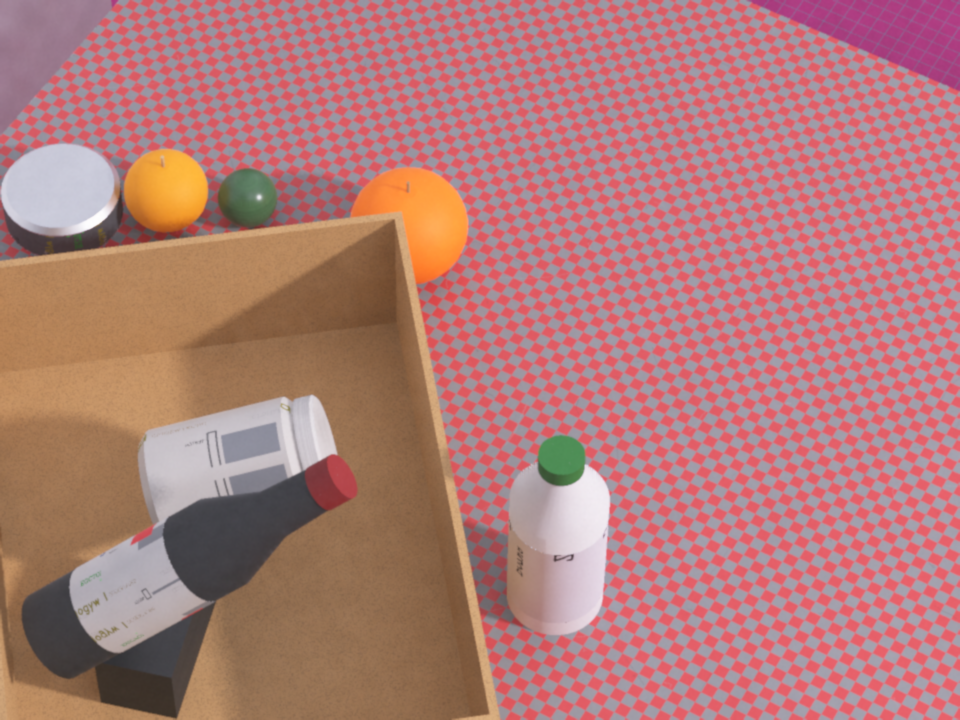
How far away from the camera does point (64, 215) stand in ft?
7.533

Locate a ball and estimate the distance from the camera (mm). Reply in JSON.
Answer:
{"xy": [247, 197], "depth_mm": 2303}

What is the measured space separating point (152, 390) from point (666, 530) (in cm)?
37.0

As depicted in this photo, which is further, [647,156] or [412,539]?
[647,156]

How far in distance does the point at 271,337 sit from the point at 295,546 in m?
0.175

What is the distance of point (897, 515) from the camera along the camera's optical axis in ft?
7.199

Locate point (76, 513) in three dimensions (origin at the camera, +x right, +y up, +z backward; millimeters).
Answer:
(-272, -104, -2186)

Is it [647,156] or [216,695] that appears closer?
[216,695]

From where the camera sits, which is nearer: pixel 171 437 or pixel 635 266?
pixel 171 437

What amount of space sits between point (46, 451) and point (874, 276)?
599 mm

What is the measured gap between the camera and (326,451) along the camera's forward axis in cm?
208.2

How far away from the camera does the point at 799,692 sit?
211.2 cm

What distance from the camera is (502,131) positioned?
2.391 metres

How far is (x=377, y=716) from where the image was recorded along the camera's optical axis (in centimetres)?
209.6

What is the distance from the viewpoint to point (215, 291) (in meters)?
2.220

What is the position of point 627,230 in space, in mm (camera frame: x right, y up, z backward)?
(106, 93, -2337)

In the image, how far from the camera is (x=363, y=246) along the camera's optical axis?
7.241 ft

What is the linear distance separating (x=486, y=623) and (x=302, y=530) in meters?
0.143
